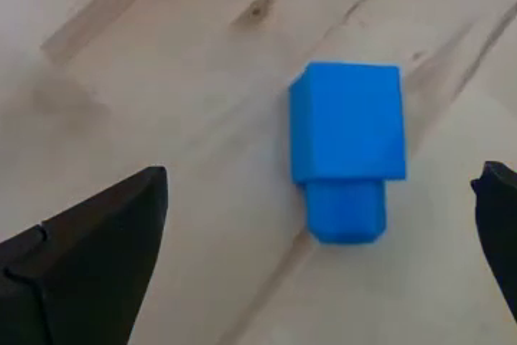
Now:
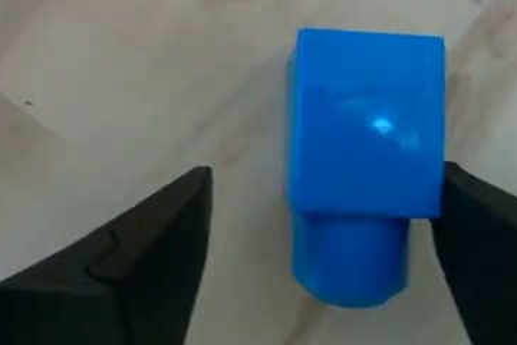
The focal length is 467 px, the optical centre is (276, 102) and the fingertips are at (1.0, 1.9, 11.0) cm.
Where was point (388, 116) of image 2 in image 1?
[365, 116]
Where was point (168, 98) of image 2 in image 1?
[199, 97]
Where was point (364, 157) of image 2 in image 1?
[352, 139]
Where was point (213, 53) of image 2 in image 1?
[234, 70]
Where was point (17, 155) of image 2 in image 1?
[83, 125]
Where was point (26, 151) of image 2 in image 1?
[90, 123]
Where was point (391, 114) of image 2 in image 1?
[367, 115]
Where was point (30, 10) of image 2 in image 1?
[104, 24]
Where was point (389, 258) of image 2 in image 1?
[373, 206]
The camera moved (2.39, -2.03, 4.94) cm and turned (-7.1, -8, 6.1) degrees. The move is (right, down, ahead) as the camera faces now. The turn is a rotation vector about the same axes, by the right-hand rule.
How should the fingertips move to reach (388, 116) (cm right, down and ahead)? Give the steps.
In image 1: (365, 116)
Lens distortion: small
Corrected for the turn = (365, 116) rotated by (7.1, 8, -6.1) degrees = (433, 44)
Shift in y = 44 - 116 = -72 px
Pixels from centre = 44 - 102 = -58 px
Depth = (focal length * move down - pixels from centre * move ahead) / shift = (467 * (-2.03) - (-58) * 4.94) / (-72) = (-948.01 - (-286.52)) / (-72) = -661.49 / (-72) = 9.2 cm
Right of the camera = (x - centre x) * depth / focal length = (388 - 276) * 9.2 / 467 = 2.2 cm
Down from the camera = (y - centre y) * depth / focal length = (116 - 102) * 9.2 / 467 = 0.3 cm
From the fingertips = (right, down, depth) - fingertips = (2.2, 0.3, 9.2) - (1.0, 1.9, 11.0) = (1.2, -1.6, -1.8) cm
Between the fingers? no
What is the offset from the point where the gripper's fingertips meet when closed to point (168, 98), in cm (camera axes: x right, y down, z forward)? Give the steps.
In image 1: (199, 97)
Lens distortion: small
Corrected for the turn = (199, 97) rotated by (7.1, 8, -6.1) degrees = (261, 44)
Shift in x = 261 - 168 = 93 px
Pixels from centre = 261 - 276 = -15 px
Depth = (focal length * move right - pixels from centre * move ahead) / shift = (467 * 2.39 - (-15) * 4.94) / 93 = (1116.13 - (-74.1)) / 93 = 1190.23 / 93 = 12.8 cm
Right of the camera = (x - centre x) * depth / focal length = (168 - 276) * 12.8 / 467 = -3.0 cm
Down from the camera = (y - centre y) * depth / focal length = (98 - 102) * 12.8 / 467 = -0.1 cm
From the fingertips = (right, down, depth) - fingertips = (-3.0, -0.1, 12.8) - (1.0, 1.9, 11.0) = (-4.0, -2.0, 1.8) cm
Between the fingers? no
